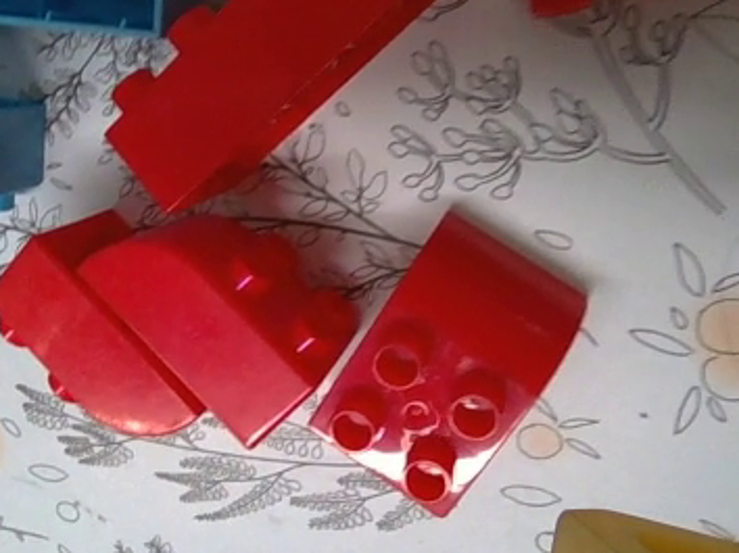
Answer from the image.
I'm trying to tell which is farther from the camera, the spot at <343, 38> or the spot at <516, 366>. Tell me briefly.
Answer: The spot at <516, 366>, by depth.
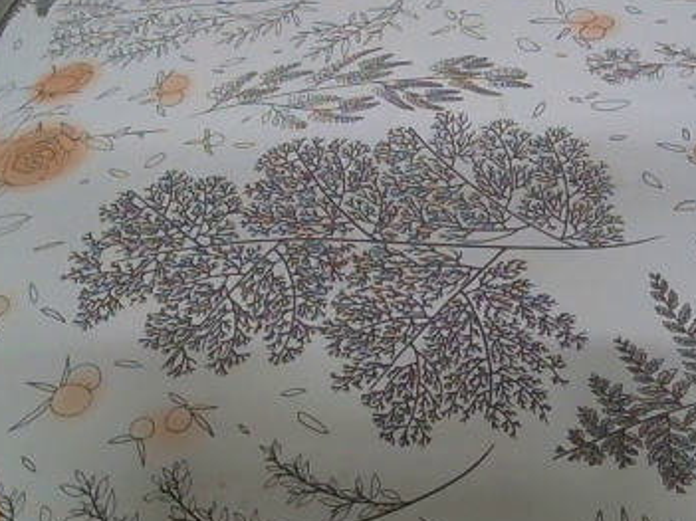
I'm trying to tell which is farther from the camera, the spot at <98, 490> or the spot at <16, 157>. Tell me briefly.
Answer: The spot at <16, 157>, by depth.
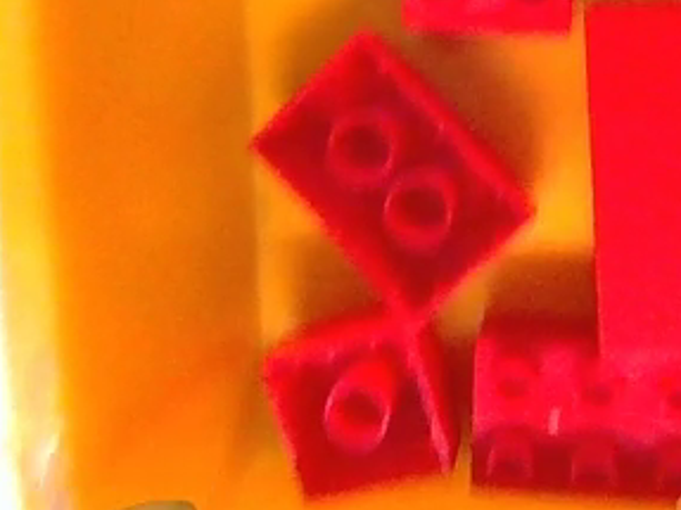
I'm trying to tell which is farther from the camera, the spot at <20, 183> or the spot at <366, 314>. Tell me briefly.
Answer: The spot at <366, 314>, by depth.
